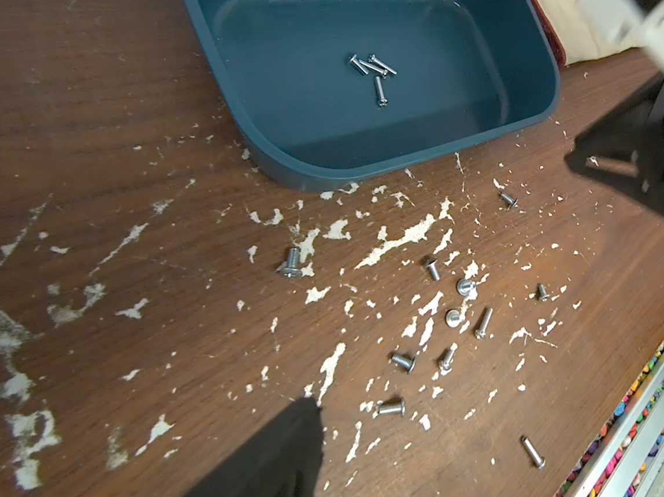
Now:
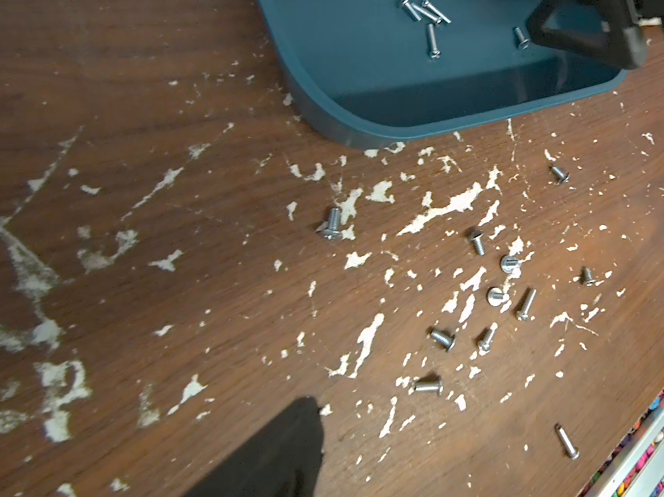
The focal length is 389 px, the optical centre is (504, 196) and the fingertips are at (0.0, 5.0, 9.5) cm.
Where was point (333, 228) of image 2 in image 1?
[293, 267]
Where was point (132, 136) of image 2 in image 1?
[99, 198]
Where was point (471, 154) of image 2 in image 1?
[423, 189]
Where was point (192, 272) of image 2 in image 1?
[158, 318]
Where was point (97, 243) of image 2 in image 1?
[66, 298]
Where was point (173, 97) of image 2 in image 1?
[137, 161]
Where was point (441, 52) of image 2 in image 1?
[388, 100]
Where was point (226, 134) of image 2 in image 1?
[188, 190]
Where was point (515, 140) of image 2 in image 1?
[464, 173]
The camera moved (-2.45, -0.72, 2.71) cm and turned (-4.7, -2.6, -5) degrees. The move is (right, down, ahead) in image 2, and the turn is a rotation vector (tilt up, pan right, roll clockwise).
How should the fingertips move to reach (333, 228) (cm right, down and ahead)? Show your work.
Same point in image 1: (293, 267)
Lens distortion: small
With the camera's turn undone = (293, 267) rotated by (4.7, 2.6, 5) degrees = (313, 216)
Shift in x = 313 − 333 = -20 px
Pixels from centre = 313 − 504 = -191 px
Depth = (focal length × move right − pixels from centre × move ahead) / shift = (389 × (-2.45) − (-191) × 2.71) / (-20) = (-953.05 − (-517.61)) / (-20) = -435.44 / (-20) = 21.8 cm
Right of the camera = (x − centre x) × depth / focal length = (333 − 504) × 21.8 / 389 = -9.6 cm
Down from the camera = (y − centre y) × depth / focal length = (228 − 196) × 21.8 / 389 = 1.8 cm
Offset = (right, down, depth) − fingertips = (-9.6, 1.8, 21.8) − (0.0, 5.0, 9.5) = (-9.6, -3.2, 12.3) cm
Between the fingers? no
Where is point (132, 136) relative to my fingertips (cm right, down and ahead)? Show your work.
Same point in image 1: (99, 198)
Lens distortion: small
With the camera's turn undone = (99, 198) rotated by (4.7, 2.6, 5) degrees = (134, 133)
Shift in y = 133 − 136 = -3 px, too small to triangulate
Depth ≈ 18.2 cm
Right of the camera = (x − centre x) × depth / focal length = (132 − 504) × 18.2 / 389 = -17.4 cm
Down from the camera = (y − centre y) × depth / focal length = (136 − 196) × 18.2 / 389 = -2.8 cm
Offset = (right, down, depth) − fingertips = (-17.4, -2.8, 18.2) − (0.0, 5.0, 9.5) = (-17.4, -7.8, 8.7) cm
Between the fingers? no
